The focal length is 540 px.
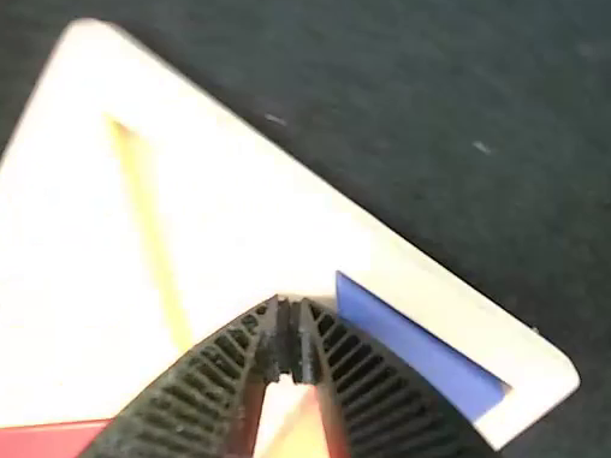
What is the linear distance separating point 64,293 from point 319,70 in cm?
8.0

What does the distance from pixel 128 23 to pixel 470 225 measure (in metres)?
0.081

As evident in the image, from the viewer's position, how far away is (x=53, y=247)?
127 millimetres

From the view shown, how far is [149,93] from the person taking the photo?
0.366 feet

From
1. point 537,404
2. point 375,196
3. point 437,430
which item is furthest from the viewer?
point 537,404

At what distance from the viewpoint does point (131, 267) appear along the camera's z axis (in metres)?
0.129

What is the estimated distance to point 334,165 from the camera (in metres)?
0.114

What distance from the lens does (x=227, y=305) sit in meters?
0.132

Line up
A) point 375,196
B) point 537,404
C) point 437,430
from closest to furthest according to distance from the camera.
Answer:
point 437,430, point 375,196, point 537,404

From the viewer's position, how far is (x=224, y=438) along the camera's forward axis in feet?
0.291

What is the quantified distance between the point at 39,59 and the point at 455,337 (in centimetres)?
10.8

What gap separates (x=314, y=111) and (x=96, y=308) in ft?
0.235

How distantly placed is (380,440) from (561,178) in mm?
67

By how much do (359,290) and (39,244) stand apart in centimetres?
7.4

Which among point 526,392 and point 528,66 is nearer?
point 528,66

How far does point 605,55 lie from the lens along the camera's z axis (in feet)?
0.342

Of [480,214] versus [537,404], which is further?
[537,404]

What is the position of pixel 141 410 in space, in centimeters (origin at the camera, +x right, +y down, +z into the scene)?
(-2.8, 3.1, 9.5)

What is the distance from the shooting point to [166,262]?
0.128 meters

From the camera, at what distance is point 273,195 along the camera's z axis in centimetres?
11.9

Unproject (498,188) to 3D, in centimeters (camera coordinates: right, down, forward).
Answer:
(4.1, -0.9, 11.5)

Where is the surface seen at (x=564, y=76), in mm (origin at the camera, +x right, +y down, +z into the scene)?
(50, -30, 105)

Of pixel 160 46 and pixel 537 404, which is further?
pixel 537 404
